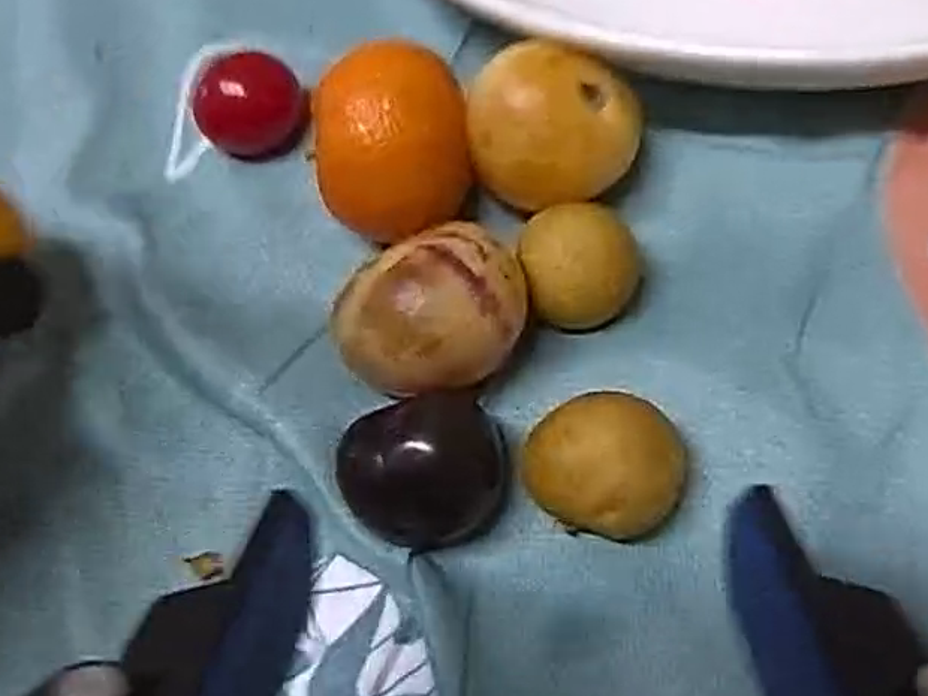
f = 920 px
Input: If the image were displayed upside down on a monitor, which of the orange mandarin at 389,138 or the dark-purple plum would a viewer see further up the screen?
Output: the dark-purple plum
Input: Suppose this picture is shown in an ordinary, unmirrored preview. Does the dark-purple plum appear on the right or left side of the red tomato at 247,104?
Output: right
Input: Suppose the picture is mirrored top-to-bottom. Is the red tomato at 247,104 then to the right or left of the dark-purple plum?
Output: left
